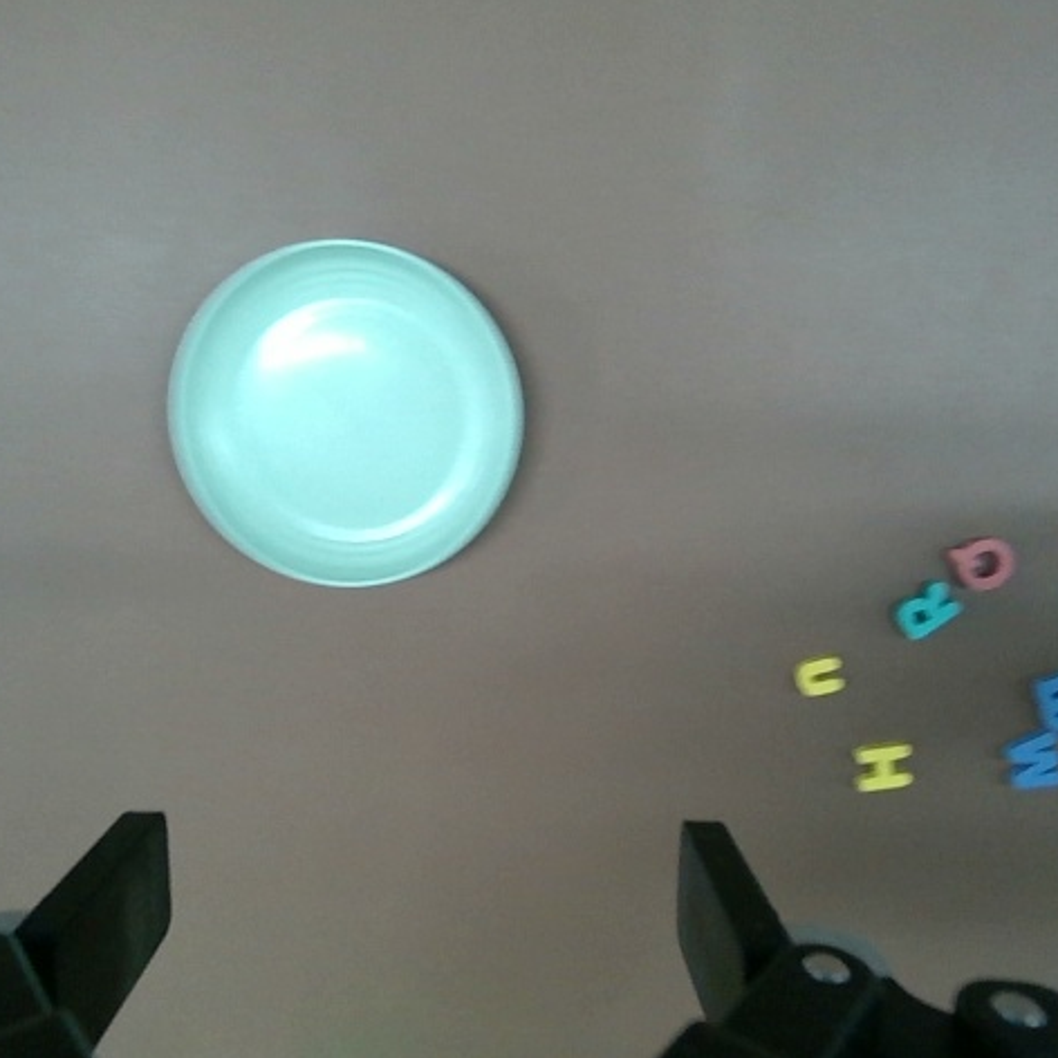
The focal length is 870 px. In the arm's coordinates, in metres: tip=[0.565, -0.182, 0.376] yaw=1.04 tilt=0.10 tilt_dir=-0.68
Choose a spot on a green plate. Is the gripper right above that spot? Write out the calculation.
Green plate: pixel (346, 395)
Going straight down, the gripper lands at: (471, 527)
Gap right in the picture ≈ -0.074 m
Gap up in the picture ≈ 0.077 m
Picture right, in the arm's axes = (cos(yaw), sin(yaw)) = (cos(1.04), sin(1.04)) = (0.506, 0.862)
Picture up, in the arm's axes = (-sin(yaw), cos(yaw)) = (-0.862, 0.506)
Move = gap right * picture right + gap up * picture up = -0.074 * (0.506, 0.862) + 0.077 * (-0.862, 0.506) = (-0.104, -0.025) m
Target = tip + move = (0.565, -0.182) + (-0.104, -0.025) = (0.461, -0.207) m
Length of the move = sqrt((-0.104)^2 + (-0.025)^2) = 0.107 m
Lined up (within 0.02 m)? 0.107 >= 0.02, so no
